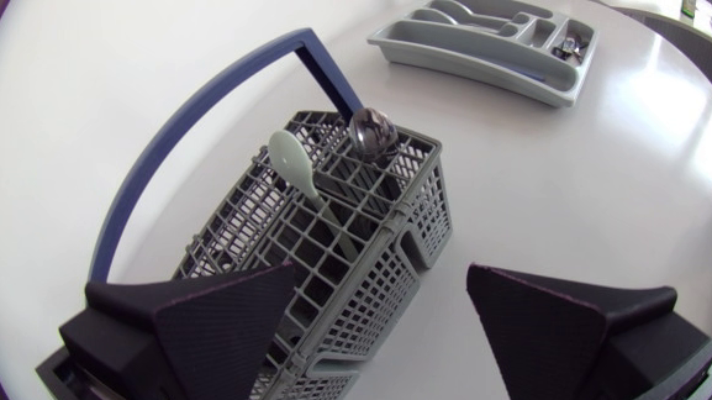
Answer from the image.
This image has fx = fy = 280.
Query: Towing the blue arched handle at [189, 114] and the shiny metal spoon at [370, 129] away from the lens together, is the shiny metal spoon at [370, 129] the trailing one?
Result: no
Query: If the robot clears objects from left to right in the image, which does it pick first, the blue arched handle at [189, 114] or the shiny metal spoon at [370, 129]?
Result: the blue arched handle
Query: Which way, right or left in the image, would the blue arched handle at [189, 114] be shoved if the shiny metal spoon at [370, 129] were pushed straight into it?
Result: left
